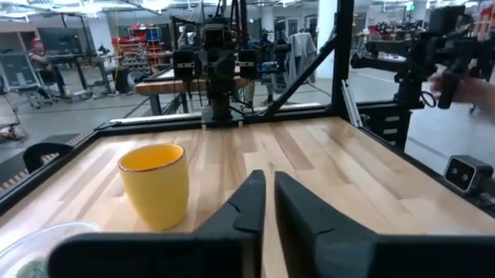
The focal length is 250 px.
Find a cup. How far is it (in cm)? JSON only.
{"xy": [150, 184], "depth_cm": 30.8}
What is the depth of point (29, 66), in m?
3.48
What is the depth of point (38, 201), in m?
0.44
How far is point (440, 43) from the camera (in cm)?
68.1
